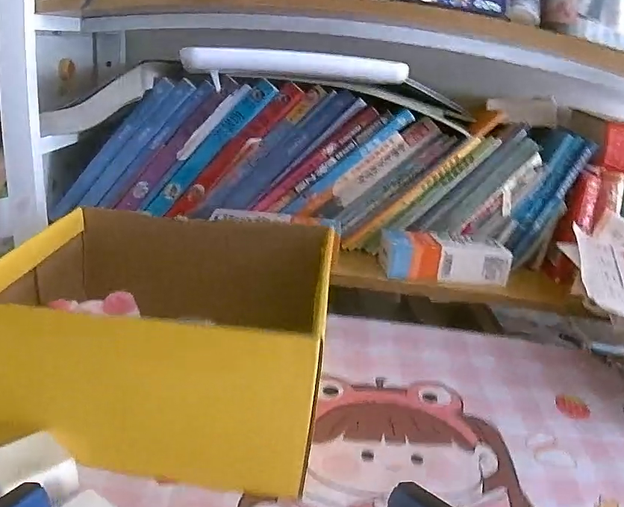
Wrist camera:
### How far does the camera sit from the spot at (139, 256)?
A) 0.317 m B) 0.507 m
B) 0.507 m

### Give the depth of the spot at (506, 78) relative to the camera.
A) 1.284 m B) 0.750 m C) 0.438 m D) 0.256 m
B) 0.750 m

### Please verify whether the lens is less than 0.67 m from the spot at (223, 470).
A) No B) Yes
B) Yes

